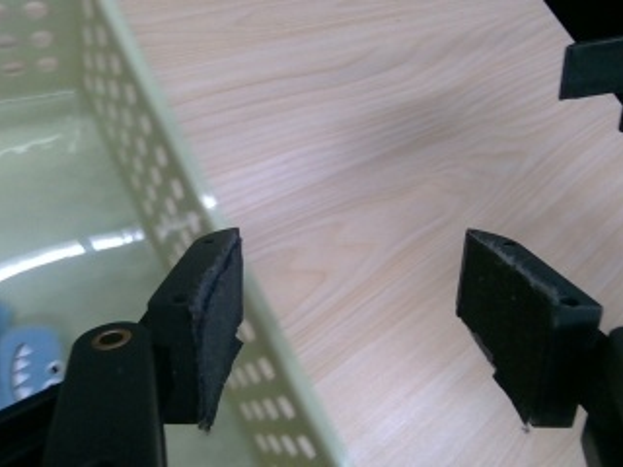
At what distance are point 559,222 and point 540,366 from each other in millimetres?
337

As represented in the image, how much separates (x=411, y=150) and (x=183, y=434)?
0.241m

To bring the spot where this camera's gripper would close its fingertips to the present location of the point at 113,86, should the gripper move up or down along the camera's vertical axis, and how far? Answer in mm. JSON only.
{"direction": "up", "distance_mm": 72}

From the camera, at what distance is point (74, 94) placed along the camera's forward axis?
0.230 metres

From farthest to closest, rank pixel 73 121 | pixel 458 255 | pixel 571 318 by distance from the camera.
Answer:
pixel 458 255 > pixel 73 121 > pixel 571 318

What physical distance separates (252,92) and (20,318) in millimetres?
186

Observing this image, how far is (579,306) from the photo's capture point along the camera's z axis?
0.066m

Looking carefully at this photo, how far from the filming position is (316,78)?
30.8cm

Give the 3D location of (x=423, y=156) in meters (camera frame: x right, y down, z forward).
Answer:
(0.086, -0.059, 0.322)

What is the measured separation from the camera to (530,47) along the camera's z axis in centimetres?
44.3

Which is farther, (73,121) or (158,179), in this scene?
(73,121)

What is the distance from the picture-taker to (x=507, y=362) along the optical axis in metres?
0.080

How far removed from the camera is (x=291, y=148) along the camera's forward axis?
10.93 inches

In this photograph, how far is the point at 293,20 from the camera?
321mm

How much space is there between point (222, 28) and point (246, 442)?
26.1 cm

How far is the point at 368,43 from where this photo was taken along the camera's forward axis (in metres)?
0.345

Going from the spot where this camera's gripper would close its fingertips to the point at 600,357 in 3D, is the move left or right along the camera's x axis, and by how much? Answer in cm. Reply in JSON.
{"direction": "right", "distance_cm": 3.5}

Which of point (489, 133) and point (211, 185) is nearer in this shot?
point (211, 185)

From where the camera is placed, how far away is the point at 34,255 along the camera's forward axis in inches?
7.78

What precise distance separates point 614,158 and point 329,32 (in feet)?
1.061

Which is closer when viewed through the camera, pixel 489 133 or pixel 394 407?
pixel 394 407

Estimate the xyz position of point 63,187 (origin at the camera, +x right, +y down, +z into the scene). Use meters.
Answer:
(-0.125, -0.023, 0.213)

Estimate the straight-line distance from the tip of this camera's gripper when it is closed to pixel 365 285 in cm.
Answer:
15.2

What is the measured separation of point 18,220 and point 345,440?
0.644ft

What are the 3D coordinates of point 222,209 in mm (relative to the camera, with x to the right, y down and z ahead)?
(-51, -14, 244)

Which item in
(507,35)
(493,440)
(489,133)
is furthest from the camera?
(507,35)

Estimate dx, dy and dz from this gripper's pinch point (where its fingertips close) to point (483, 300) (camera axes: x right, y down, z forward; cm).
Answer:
(2.6, 0.7, -2.5)
